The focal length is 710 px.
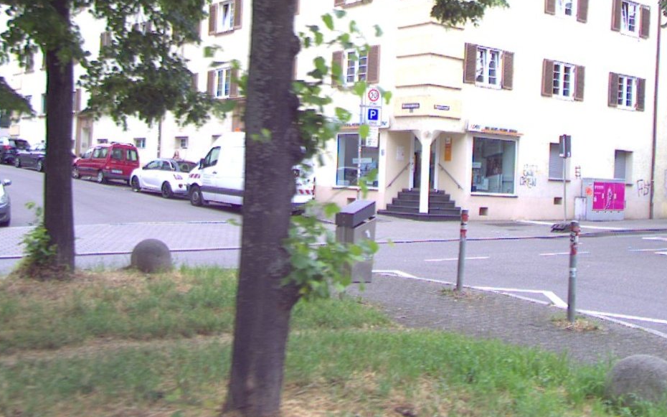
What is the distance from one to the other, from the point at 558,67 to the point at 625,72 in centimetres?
417

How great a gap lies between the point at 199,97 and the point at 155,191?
915 inches

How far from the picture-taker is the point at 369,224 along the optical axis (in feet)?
24.7

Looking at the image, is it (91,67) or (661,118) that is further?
(661,118)

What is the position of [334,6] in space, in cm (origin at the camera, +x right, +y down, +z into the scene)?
(0, -88, 317)

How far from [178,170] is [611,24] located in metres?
18.3

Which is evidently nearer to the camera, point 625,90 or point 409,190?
point 409,190

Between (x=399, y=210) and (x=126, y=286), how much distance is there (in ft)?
59.2

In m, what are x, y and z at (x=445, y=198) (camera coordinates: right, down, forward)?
(3.89, -0.35, 25.01)

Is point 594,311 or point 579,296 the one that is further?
point 579,296

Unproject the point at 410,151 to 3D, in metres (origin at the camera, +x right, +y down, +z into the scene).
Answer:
(2.78, -2.00, 25.82)

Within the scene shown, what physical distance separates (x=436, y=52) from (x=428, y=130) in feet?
8.37

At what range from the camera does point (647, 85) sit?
30525mm

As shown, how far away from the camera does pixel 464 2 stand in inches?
259

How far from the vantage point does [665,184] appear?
32173mm

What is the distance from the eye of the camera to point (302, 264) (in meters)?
3.30

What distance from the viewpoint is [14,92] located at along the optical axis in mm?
5136

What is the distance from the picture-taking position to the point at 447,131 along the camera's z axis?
25.3 metres

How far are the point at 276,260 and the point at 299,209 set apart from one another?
28 cm

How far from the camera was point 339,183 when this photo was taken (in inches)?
130

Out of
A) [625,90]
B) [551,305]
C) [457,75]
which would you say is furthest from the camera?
[625,90]

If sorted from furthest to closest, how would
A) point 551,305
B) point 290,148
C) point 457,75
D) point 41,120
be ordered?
point 457,75
point 551,305
point 41,120
point 290,148

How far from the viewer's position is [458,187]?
24779 millimetres
